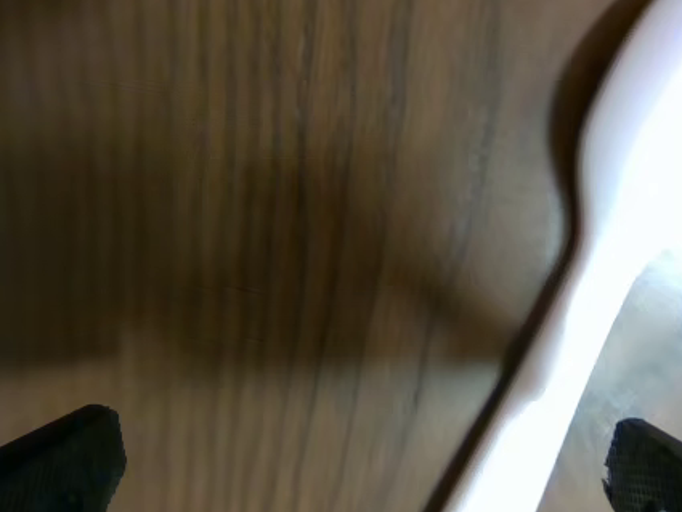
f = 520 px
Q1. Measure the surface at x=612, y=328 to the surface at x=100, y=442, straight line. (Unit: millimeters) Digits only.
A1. 105

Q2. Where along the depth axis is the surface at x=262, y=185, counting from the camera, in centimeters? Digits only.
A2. 10.6

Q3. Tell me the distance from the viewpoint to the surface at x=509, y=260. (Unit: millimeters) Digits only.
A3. 108

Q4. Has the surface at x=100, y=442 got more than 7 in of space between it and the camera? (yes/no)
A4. no

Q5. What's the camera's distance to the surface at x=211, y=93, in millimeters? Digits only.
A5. 101

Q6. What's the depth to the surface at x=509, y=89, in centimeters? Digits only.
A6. 9.8

